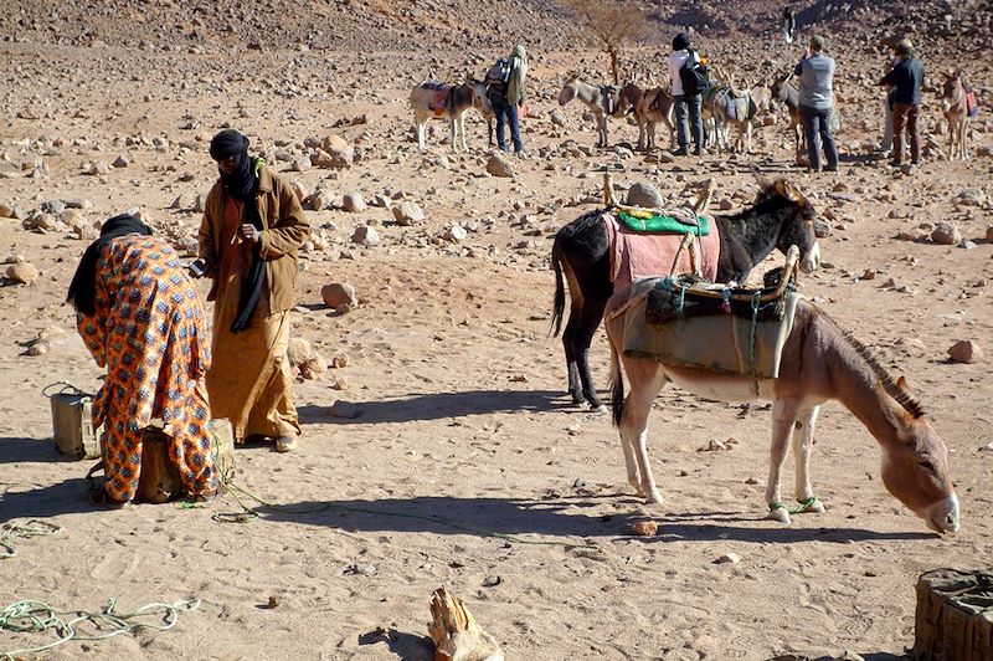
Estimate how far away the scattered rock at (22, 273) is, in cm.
1112.5
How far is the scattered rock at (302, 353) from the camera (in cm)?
921.1
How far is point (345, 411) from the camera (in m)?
8.281
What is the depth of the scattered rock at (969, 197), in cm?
1451.6
